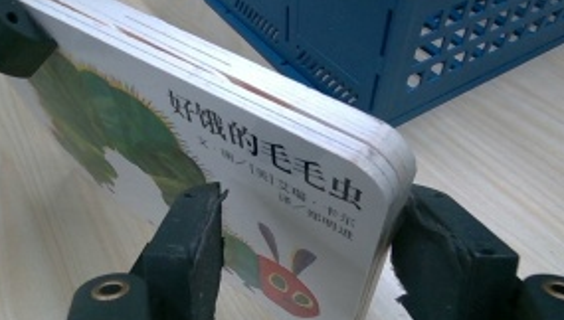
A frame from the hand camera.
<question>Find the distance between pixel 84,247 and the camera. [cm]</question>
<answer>Pixel 84,247 sits about 20.8 centimeters away.</answer>
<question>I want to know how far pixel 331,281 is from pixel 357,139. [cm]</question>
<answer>Roughly 5.2 centimeters in a straight line.</answer>
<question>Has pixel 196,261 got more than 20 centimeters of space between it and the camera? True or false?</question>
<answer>False.</answer>
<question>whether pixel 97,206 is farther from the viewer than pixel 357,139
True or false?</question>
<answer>True.</answer>
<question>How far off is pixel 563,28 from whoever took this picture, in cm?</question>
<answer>Around 30.7 centimeters.</answer>
